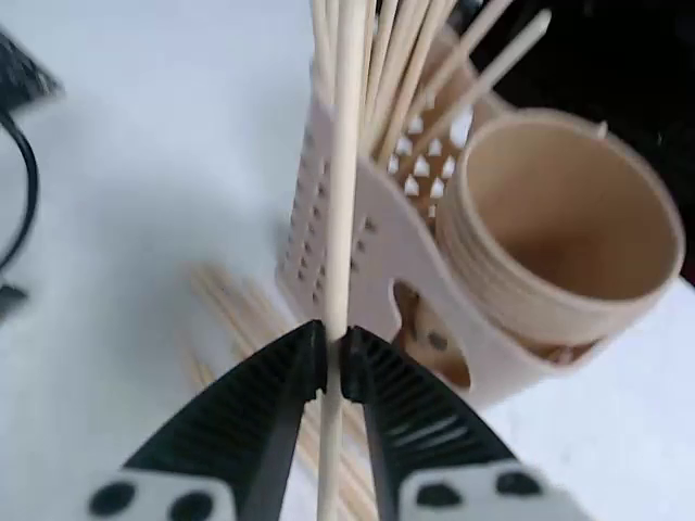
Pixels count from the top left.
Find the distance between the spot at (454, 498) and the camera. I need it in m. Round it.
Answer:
0.07 m
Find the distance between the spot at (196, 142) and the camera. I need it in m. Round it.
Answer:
0.36 m
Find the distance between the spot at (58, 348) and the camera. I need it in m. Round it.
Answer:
0.27 m
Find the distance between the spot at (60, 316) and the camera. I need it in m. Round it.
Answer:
0.28 m
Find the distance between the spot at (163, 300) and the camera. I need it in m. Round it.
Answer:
0.30 m
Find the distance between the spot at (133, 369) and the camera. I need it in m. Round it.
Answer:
0.28 m
